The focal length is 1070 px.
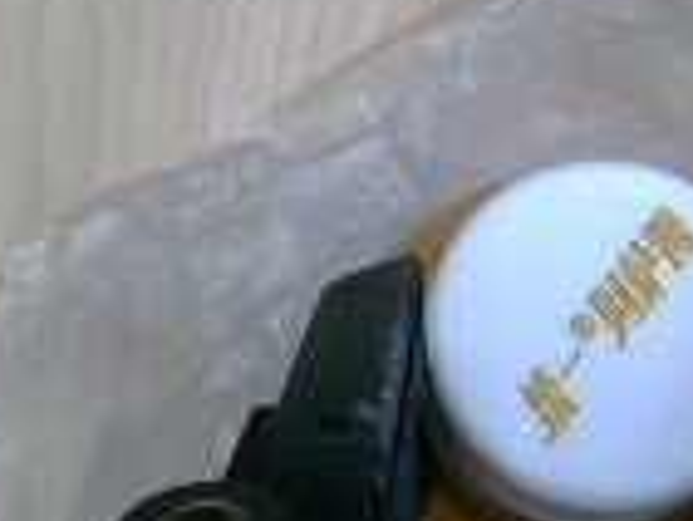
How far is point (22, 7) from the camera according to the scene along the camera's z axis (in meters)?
0.296

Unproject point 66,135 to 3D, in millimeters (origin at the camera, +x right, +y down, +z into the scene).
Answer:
(-70, -32, 283)

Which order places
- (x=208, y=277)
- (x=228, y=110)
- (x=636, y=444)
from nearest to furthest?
1. (x=636, y=444)
2. (x=208, y=277)
3. (x=228, y=110)

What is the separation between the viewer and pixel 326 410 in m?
0.079

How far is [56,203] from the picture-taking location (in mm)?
279

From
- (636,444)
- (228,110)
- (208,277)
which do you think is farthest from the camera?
(228,110)

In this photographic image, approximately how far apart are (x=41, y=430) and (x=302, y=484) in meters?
0.176

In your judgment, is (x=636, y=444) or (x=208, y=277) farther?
(x=208, y=277)

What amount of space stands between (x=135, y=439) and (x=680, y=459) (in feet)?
0.565

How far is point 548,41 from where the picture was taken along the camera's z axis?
0.768ft

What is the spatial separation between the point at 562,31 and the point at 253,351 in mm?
97

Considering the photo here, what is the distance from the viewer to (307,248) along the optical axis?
233mm

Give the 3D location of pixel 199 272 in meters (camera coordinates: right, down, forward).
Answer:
(-0.030, 0.003, 0.231)

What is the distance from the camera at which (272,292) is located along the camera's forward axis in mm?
233

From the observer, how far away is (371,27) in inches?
11.04

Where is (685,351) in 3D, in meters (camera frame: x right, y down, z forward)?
(0.029, 0.008, 0.087)

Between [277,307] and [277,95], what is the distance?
0.070 m

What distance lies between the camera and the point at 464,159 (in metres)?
0.237

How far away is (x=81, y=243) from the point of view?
22.6 cm

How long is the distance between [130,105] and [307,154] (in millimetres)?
67
